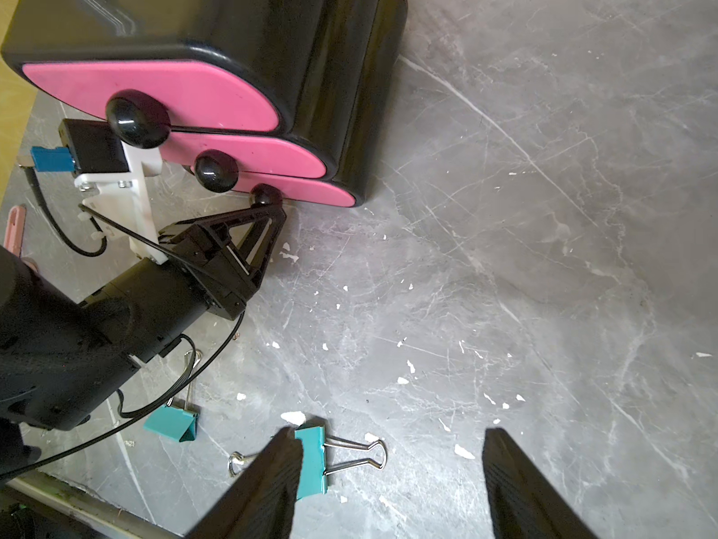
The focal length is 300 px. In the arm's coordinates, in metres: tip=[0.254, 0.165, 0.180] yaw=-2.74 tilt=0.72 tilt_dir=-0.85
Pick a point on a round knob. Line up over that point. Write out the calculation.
Round knob: pixel (136, 115)
Going straight down, the gripper lands at: (441, 378)
Gap right in the image ≈ -0.154 m
Gap up in the image ≈ 0.147 m
Image right, in the arm's axes = (cos(yaw), sin(yaw)) = (cos(-2.74), sin(-2.74)) = (-0.920, -0.391)
Image up, in the arm's axes = (-sin(yaw), cos(yaw)) = (0.391, -0.920)
Move = gap right * image right + gap up * image up = -0.154 * (-0.920, -0.391) + 0.147 * (0.391, -0.920) = (0.199, -0.075) m
Target = tip + move = (0.254, 0.165) + (0.199, -0.075) = (0.453, 0.090) m
Length of the move = sqrt(0.199^2 + (-0.075)^2) = 0.213 m
Already lined up (within 0.02 m)? 0.213 >= 0.02, so no
